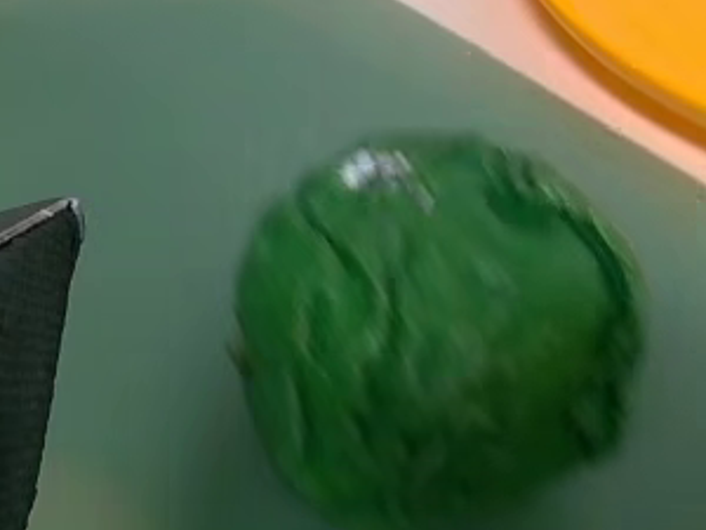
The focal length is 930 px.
<question>Across, is the pepper bigger than 27 mm?
A) Yes B) No</question>
<answer>A</answer>
<question>At what distance from the camera does the pepper appear?
A) 57 mm B) 230 mm C) 115 mm</question>
<answer>C</answer>
